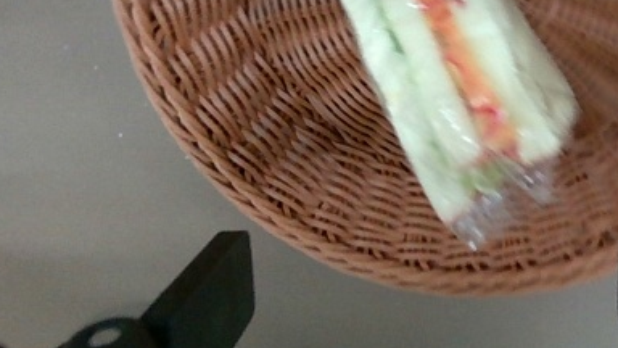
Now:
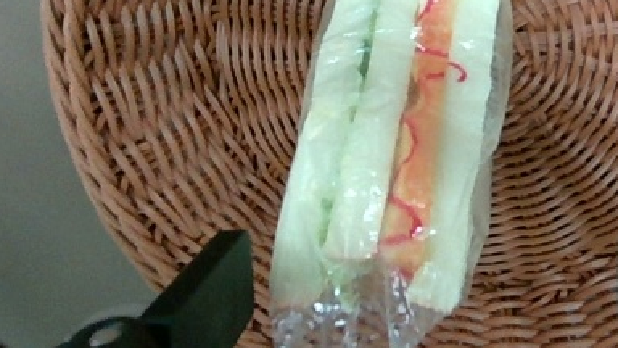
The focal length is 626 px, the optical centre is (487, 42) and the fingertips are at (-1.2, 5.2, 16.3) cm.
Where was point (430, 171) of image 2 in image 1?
[479, 75]
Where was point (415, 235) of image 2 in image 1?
[499, 121]
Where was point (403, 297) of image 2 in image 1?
[520, 164]
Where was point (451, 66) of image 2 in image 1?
[449, 2]
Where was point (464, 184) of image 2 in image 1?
[504, 68]
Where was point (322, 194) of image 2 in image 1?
[425, 139]
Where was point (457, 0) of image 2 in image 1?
out of view
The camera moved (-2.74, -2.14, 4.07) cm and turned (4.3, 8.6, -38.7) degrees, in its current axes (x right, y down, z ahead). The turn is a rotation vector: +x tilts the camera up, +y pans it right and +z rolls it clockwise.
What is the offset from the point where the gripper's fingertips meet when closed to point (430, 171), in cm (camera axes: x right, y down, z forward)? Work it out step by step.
Same point in image 1: (479, 75)
Lens distortion: small
With the camera's turn undone = (479, 75) rotated by (-4.3, -8.6, 38.7) degrees = (356, 76)
Disparity in y = 76 - 171 = -95 px
Pixels from centre = 76 - 42 = 34 px
Depth = (focal length · move down - pixels from centre · move ahead) / disparity = (626 · (-2.14) - 34 · 4.07) / (-95) = (-1339.64 - 138.38) / (-95) = -1478.02 / (-95) = 15.6 cm
Right of the camera = (x - centre x) · depth / focal length = (430 - 487) · 15.6 / 626 = -1.4 cm
Down from the camera = (y - centre y) · depth / focal length = (171 - 42) · 15.6 / 626 = 3.2 cm
From the fingertips = (right, down, depth) - fingertips = (-1.4, 3.2, 15.6) - (-1.2, 5.2, 16.3) = (-0.2, -2.0, -0.7) cm
Between the fingers? no
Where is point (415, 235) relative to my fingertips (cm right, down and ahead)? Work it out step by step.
Same point in image 1: (499, 121)
Lens distortion: small
With the camera's turn undone = (499, 121) rotated by (-4.3, -8.6, 38.7) degrees = (342, 126)
Disparity in y = 126 - 235 = -109 px
Pixels from centre = 126 - 42 = 84 px
Depth = (focal length · move down - pixels from centre · move ahead) / disparity = (626 · (-2.14) - 84 · 4.07) / (-109) = (-1339.64 - 341.88) / (-109) = -1681.52 / (-109) = 15.4 cm
Right of the camera = (x - centre x) · depth / focal length = (415 - 487) · 15.4 / 626 = -1.8 cm
Down from the camera = (y - centre y) · depth / focal length = (235 - 42) · 15.4 / 626 = 4.7 cm
From the fingertips = (right, down, depth) - fingertips = (-1.8, 4.7, 15.4) - (-1.2, 5.2, 16.3) = (-0.6, -0.5, -0.9) cm
Between the fingers? yes
